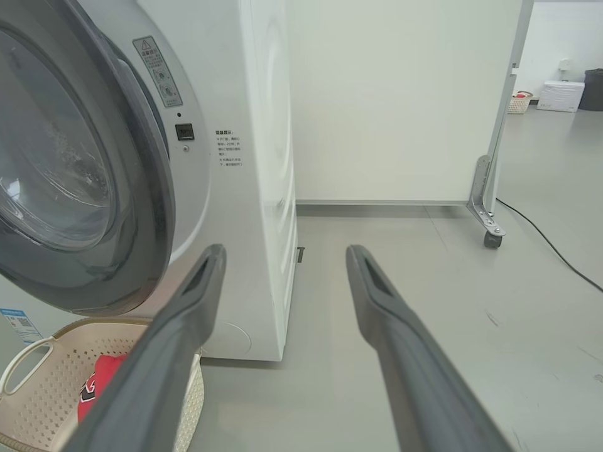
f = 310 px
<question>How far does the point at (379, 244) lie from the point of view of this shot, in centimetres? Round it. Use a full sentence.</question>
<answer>In camera coordinates, the point at (379, 244) has a depth of 97 cm.</answer>
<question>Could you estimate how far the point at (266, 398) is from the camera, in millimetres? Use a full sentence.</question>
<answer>The z-distance from the camera to the point at (266, 398) is 521 mm.</answer>
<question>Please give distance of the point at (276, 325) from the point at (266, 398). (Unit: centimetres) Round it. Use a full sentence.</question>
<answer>The direct distance between the point at (276, 325) and the point at (266, 398) works out to 14 cm.</answer>
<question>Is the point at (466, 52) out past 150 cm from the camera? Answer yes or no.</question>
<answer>no</answer>
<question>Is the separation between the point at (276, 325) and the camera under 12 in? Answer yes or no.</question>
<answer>no</answer>
